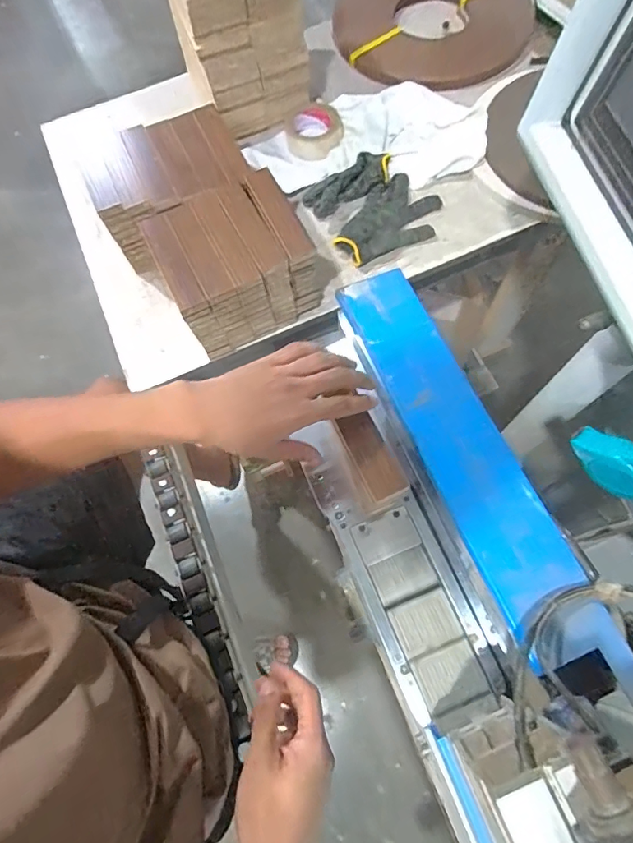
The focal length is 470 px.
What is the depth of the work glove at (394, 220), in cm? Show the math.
Opposite edges: (425, 196), (359, 267)
Physical size ≈ 16.7 cm
Apparent size = √((425 − 359)² + (267 − 196)²) = 97 px
Depth = focal length × physical size / apparent size = 470 × 16.7 / 97 = 80.9 cm
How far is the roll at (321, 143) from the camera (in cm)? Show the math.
Opposite edges: (316, 101), (316, 160)
Physical size ≈ 11.2 cm
Apparent size = 160 − 101 = 59 px
Depth = focal length × physical size / apparent size = 470 × 11.2 / 59 = 89.2 cm
